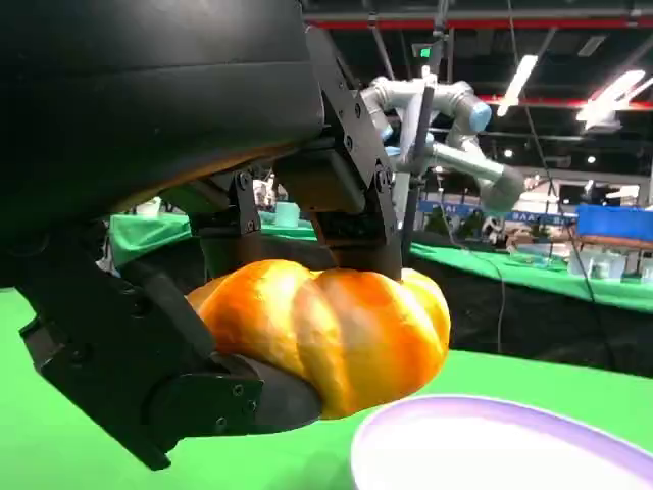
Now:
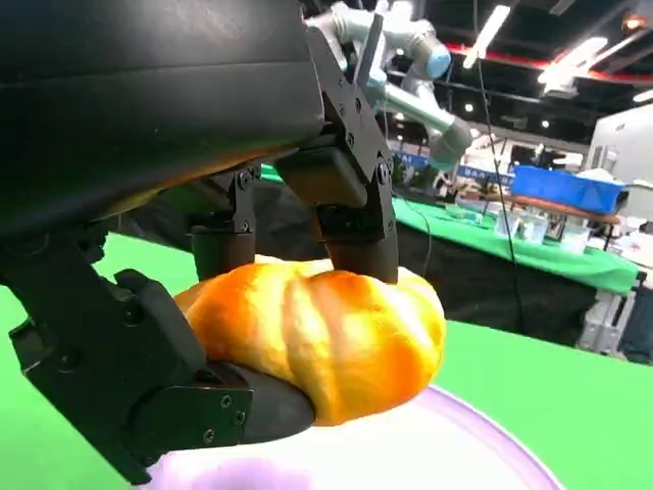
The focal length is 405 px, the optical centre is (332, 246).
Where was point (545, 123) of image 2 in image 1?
[591, 158]
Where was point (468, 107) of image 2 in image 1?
[508, 153]
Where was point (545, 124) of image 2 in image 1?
[591, 159]
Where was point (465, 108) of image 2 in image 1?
[505, 154]
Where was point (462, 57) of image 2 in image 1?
[496, 107]
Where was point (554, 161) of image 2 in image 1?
[607, 196]
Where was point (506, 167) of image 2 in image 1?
[556, 207]
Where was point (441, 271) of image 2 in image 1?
[516, 316]
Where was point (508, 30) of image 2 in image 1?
[538, 76]
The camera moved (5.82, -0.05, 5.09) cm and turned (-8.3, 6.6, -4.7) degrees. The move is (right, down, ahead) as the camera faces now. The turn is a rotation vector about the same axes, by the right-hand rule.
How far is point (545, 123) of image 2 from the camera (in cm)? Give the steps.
In image 1: (591, 158)
Lens distortion: small
Without the rotation = (591, 158) rotated by (8.3, -6.6, 4.7) degrees = (546, 122)
Shift in x = 546 - 545 = 1 px, too small to triangulate
Depth: about 548.7 cm
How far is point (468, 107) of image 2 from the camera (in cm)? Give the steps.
In image 1: (508, 153)
Lens distortion: small
Without the rotation = (508, 153) rotated by (8.3, -6.6, 4.7) degrees = (470, 107)
Shift in x = 470 - 468 = 2 px, too small to triangulate
Depth: about 560.4 cm
